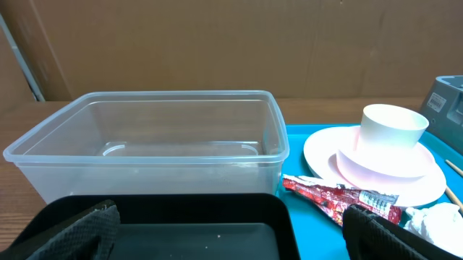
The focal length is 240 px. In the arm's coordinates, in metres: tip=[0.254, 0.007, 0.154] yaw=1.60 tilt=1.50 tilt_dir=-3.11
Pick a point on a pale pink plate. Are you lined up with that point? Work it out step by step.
Pale pink plate: pixel (418, 192)
Where the gripper would land, going straight down: below the image
Error right in the image ≈ 0.229 m
Error up in the image ≈ 0.146 m
Image right, in the arm's axes = (cos(yaw), sin(yaw)) = (cos(1.60), sin(1.60)) = (-0.029, 1.000)
Image up, in the arm's axes = (-sin(yaw), cos(yaw)) = (-1.000, -0.029)
Move = error right × image right + error up × image up = 0.229 × (-0.029, 1.000) + 0.146 × (-1.000, -0.029) = (-0.153, 0.225) m
Target = tip + move = (0.254, 0.007) + (-0.153, 0.225) = (0.101, 0.232) m
Distance to move = √((-0.153)² + 0.225²) = 0.272 m
Lined up (within 0.02 m)? 0.272 ≥ 0.02, so no
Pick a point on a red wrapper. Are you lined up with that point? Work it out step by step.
Red wrapper: pixel (331, 196)
Where the gripper would land, going straight down: below the image
Error right in the image ≈ 0.119 m
Error up in the image ≈ 0.140 m
Image right, in the arm's axes = (cos(yaw), sin(yaw)) = (cos(1.60), sin(1.60)) = (-0.029, 1.000)
Image up, in the arm's axes = (-sin(yaw), cos(yaw)) = (-1.000, -0.029)
Move = error right × image right + error up × image up = 0.119 × (-0.029, 1.000) + 0.140 × (-1.000, -0.029) = (-0.143, 0.115) m
Target = tip + move = (0.254, 0.007) + (-0.143, 0.115) = (0.111, 0.122) m
Distance to move = √((-0.143)² + 0.115²) = 0.184 m
Lined up (within 0.02 m)? 0.184 ≥ 0.02, so no
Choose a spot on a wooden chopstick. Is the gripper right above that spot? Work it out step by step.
Wooden chopstick: pixel (449, 192)
Where the gripper would land, going straight down: below the image
Error right in the image ≈ 0.288 m
Error up in the image ≈ 0.163 m
Image right, in the arm's axes = (cos(yaw), sin(yaw)) = (cos(1.60), sin(1.60)) = (-0.029, 1.000)
Image up, in the arm's axes = (-sin(yaw), cos(yaw)) = (-1.000, -0.029)
Move = error right × image right + error up × image up = 0.288 × (-0.029, 1.000) + 0.163 × (-1.000, -0.029) = (-0.171, 0.283) m
Target = tip + move = (0.254, 0.007) + (-0.171, 0.283) = (0.083, 0.290) m
Distance to move = √((-0.171)² + 0.283²) = 0.331 m
Lined up (within 0.02 m)? 0.331 ≥ 0.02, so no
